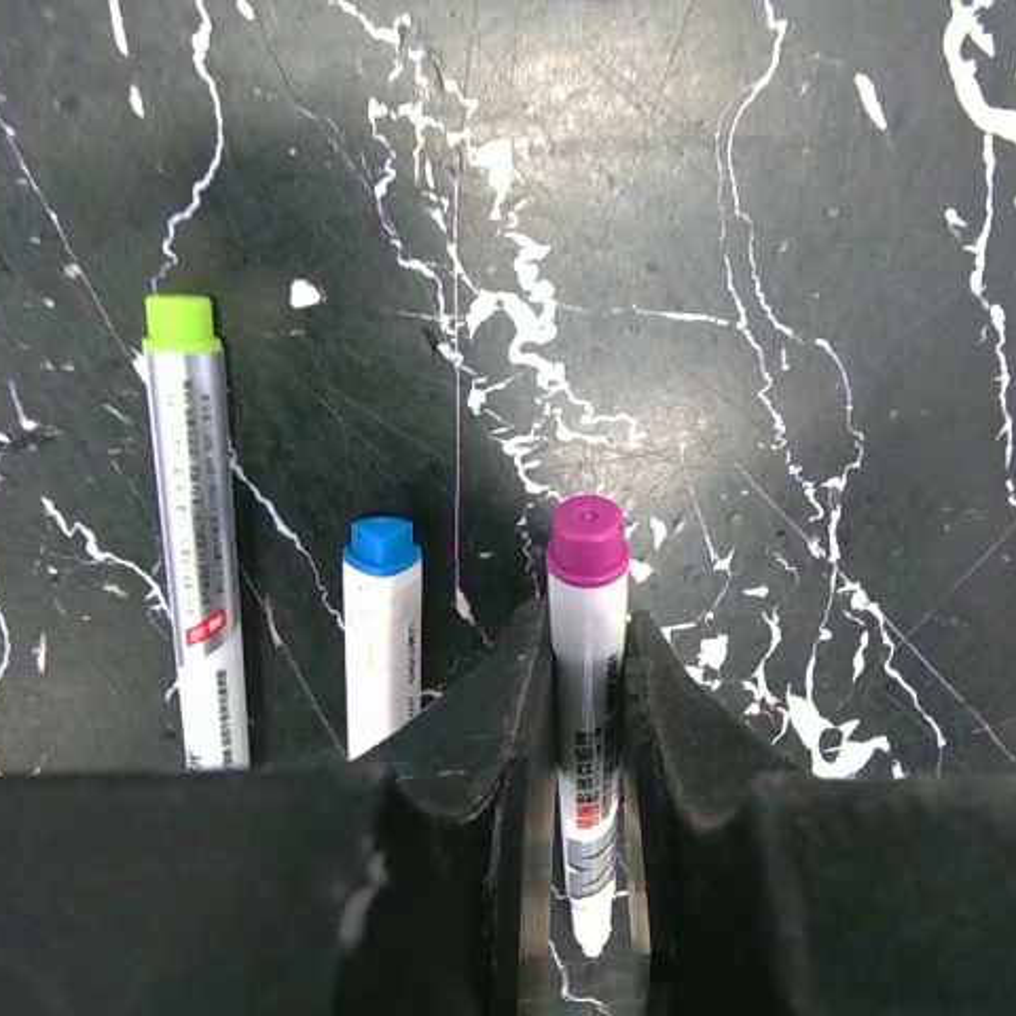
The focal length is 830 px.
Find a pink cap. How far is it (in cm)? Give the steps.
Pixel: (589, 551)
Edges: (588, 496), (588, 587)
Size in the image = 587 - 496 = 91 px
Physical size ≈ 1.1 cm
Distance from the camera = focal length · physical size / size in the image = 830 · 1.1 / 91 = 10.0 cm
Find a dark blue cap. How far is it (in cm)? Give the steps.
Pixel: (384, 549)
Edges: (348, 547), (418, 547)
Size in the image = 418 - 348 = 70 px
Physical size ≈ 1.1 cm
Distance from the camera = focal length · physical size / size in the image = 830 · 1.1 / 70 = 13.0 cm
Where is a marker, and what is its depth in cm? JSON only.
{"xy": [185, 365], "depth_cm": 12.0}
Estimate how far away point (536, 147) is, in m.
0.132
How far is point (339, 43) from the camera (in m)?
0.121
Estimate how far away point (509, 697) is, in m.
0.095
